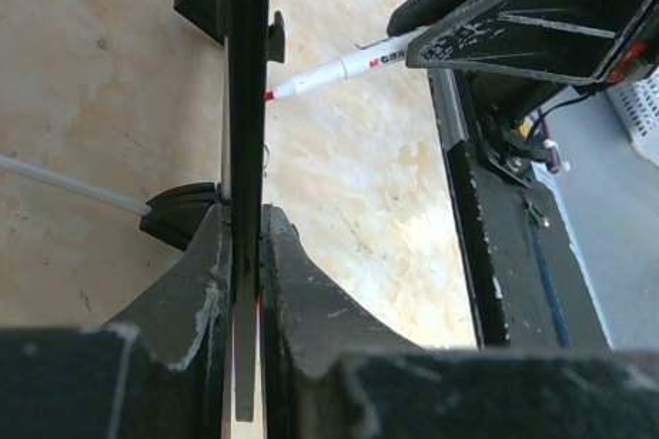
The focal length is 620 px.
the white marker seen at [381, 54] left/right from fingers	2 in to the right
TCP to the white marker seen at [381, 54] along tool axis	4 in
